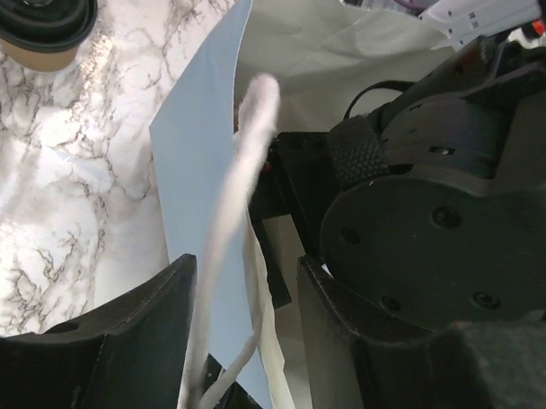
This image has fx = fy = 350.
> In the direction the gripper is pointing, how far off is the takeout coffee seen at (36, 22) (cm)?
19.7 centimeters
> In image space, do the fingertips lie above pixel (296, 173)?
no
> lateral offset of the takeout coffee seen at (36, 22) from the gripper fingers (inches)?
6.3 inches to the left
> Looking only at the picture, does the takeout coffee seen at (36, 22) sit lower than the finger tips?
no
